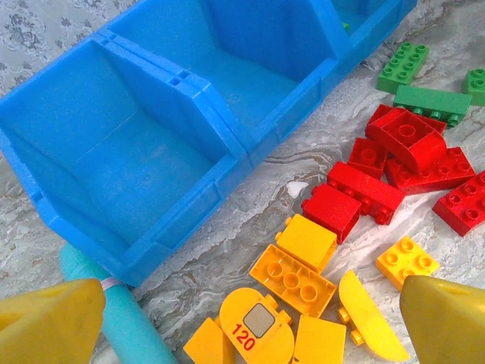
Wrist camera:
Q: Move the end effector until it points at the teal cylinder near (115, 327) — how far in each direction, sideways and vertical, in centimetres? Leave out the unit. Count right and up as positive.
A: [-10.8, -13.5]
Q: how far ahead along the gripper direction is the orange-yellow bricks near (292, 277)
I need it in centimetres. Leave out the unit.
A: 11.6
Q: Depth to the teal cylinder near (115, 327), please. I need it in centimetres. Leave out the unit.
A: 23.6
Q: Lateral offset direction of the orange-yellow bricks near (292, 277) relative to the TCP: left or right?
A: right
